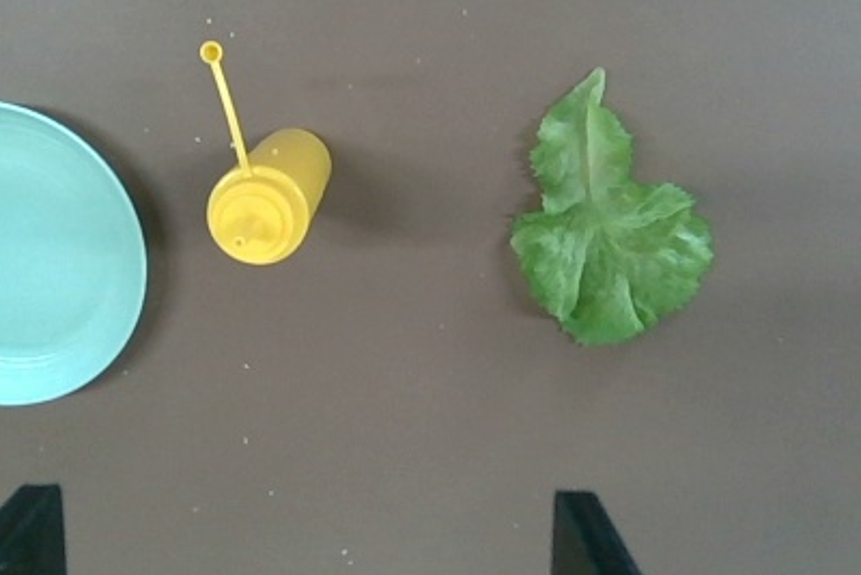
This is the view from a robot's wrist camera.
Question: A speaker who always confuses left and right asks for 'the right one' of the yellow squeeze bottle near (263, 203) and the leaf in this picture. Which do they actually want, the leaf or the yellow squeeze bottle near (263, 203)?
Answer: the yellow squeeze bottle

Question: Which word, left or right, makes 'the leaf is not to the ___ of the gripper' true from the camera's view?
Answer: left

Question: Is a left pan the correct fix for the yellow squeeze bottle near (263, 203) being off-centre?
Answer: yes

